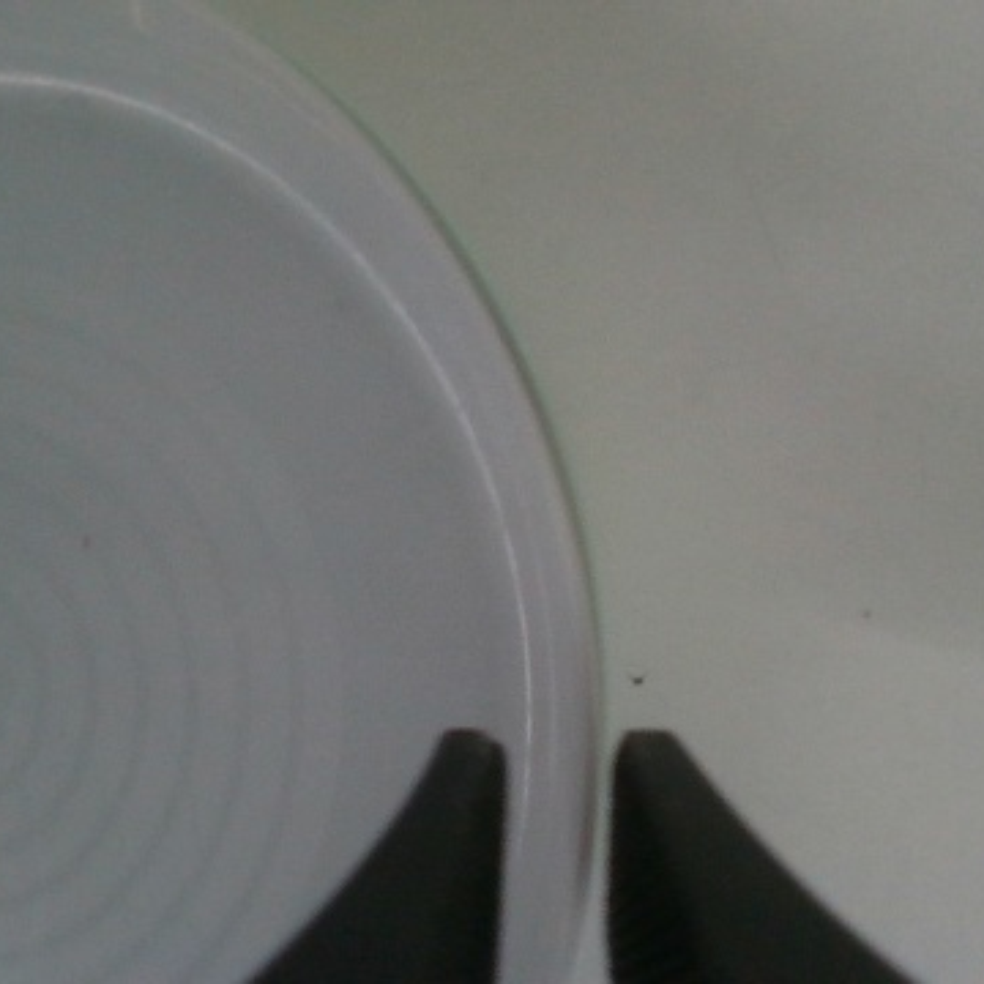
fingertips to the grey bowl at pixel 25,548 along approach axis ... 5.9 centimetres
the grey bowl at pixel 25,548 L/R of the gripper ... left
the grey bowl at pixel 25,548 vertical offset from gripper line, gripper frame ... up by 0.3 centimetres
